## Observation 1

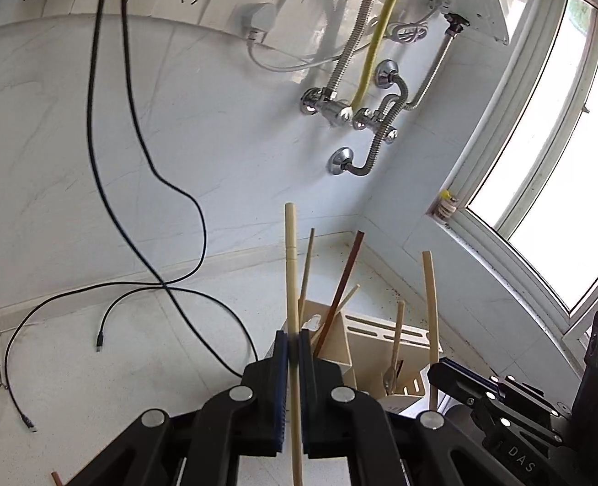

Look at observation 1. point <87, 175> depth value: 25.3 cm
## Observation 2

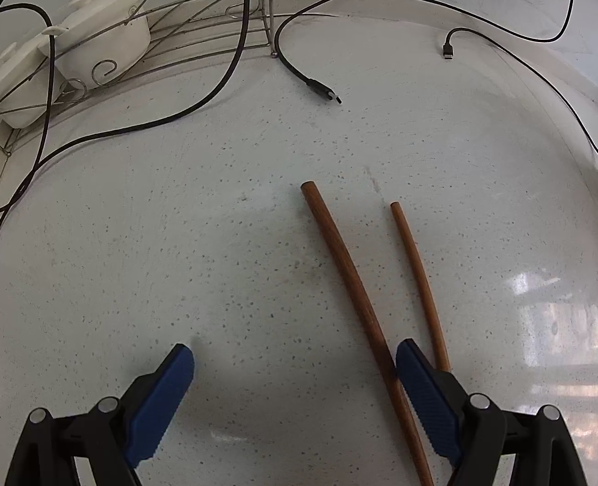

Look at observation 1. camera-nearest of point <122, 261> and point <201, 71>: point <201, 71>
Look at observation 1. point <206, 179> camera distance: 38.3 cm
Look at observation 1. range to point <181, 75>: 25.6 cm
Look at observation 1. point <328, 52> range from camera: 34.8 cm
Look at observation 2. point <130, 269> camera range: 12.8 cm
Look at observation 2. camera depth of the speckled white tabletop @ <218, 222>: 13.8 cm
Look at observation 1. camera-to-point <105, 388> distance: 26.3 cm
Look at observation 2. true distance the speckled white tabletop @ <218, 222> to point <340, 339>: 8.2 cm
